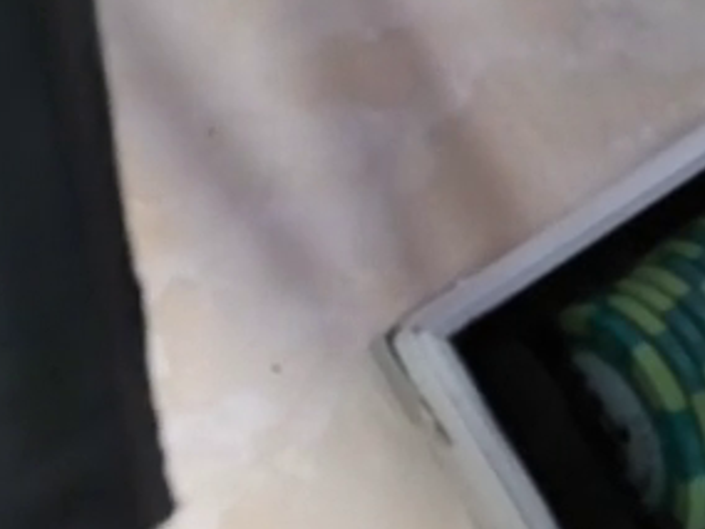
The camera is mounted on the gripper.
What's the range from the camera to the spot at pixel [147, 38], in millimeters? approx. 209 millimeters
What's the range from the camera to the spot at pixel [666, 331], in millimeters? approx. 174 millimeters
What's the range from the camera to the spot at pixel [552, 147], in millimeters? approx. 219 millimeters
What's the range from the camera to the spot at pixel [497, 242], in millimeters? approx. 215 millimeters
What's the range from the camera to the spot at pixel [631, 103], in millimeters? approx. 222 millimeters
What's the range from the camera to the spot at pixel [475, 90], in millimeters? approx. 218 millimeters
